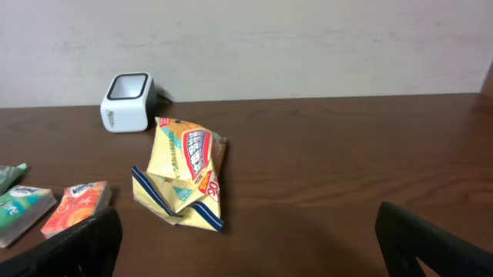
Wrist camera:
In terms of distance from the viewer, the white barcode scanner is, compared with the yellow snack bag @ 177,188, farther.
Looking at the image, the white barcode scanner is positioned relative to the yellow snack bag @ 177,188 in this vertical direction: up.
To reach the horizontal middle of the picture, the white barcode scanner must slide right.
